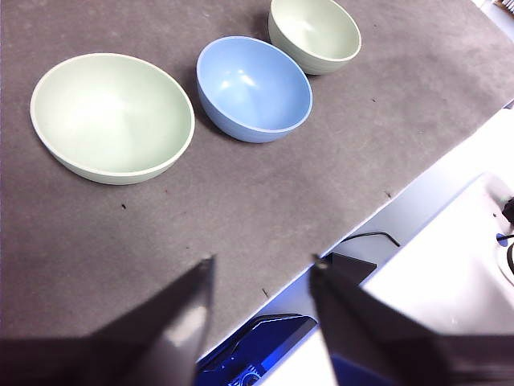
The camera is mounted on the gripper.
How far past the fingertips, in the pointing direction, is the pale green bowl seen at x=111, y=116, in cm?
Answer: Approx. 27.7 centimetres.
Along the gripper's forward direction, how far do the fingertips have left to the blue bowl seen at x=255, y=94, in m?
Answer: About 0.379 metres.
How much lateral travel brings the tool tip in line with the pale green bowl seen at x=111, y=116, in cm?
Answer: Looks like 15.8 centimetres to the left.
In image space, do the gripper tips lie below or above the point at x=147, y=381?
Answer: The gripper tips appear above the point at x=147, y=381 in the shot.
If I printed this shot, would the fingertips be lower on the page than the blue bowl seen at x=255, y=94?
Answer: Yes.
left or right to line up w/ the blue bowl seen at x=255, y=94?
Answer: The blue bowl seen at x=255, y=94? left.
